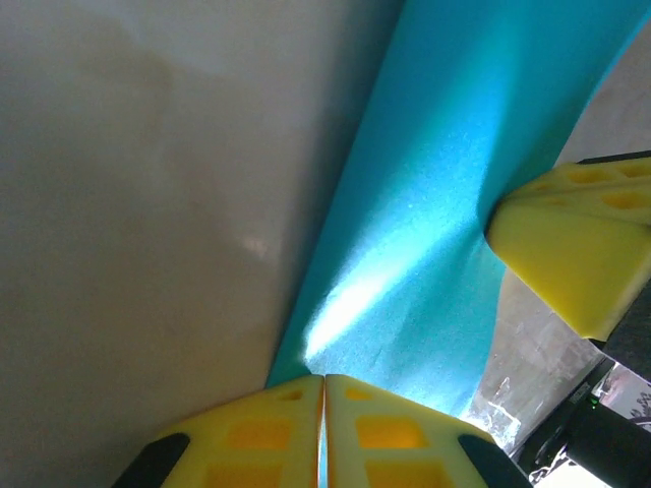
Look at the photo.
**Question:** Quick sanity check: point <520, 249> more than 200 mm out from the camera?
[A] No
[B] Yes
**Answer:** A

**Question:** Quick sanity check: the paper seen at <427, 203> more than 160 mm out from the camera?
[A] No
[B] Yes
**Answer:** A

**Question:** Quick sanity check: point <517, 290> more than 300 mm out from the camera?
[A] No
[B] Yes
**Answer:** A

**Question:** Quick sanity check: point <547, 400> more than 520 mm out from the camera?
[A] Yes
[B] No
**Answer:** B

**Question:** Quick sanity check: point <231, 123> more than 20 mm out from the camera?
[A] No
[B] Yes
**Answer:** B

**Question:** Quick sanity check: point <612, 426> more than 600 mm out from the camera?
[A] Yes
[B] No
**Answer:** B

